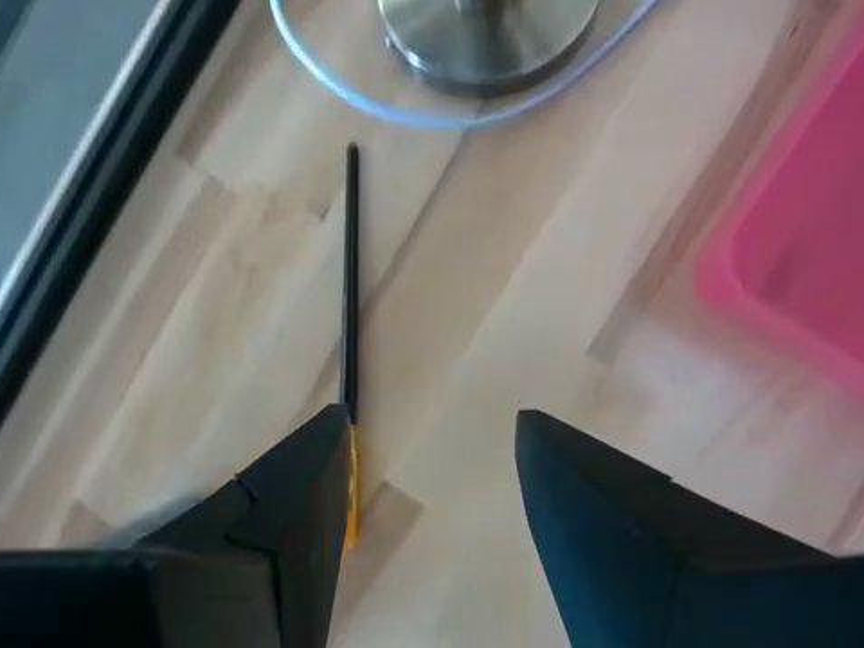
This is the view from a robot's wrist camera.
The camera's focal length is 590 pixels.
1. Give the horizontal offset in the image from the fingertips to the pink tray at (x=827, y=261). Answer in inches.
Maybe 6.6 in right.
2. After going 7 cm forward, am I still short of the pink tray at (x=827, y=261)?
Yes.
